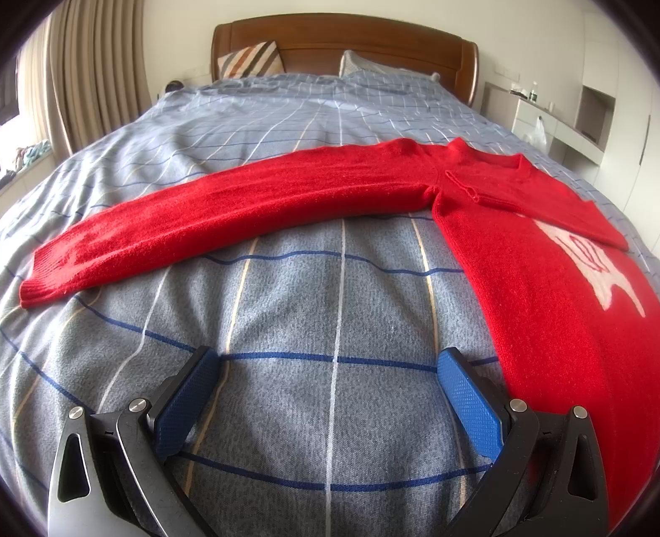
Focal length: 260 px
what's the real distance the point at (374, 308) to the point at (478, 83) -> Roughly 219.3 cm in a straight line.
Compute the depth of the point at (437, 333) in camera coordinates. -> 9.9 cm, roughly.
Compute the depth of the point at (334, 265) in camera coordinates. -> Its depth is about 12.4 cm.
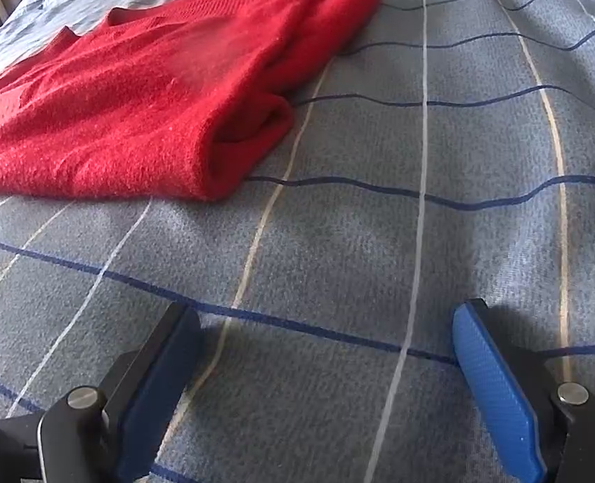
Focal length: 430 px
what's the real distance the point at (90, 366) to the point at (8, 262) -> Roughly 7.4 cm in a straight line.
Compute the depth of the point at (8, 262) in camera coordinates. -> 14.3 cm, roughly.
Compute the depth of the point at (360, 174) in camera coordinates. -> Its depth is about 13.2 cm.
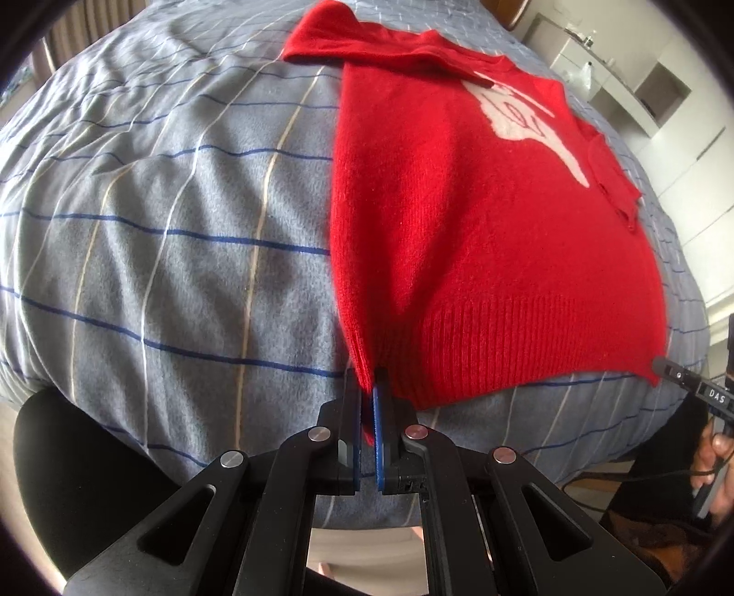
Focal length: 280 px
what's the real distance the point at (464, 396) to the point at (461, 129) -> Roughly 15.9 cm in a straight line.
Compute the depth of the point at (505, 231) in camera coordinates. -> 13.2 cm, roughly.
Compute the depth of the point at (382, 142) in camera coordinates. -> Its depth is about 13.3 cm.
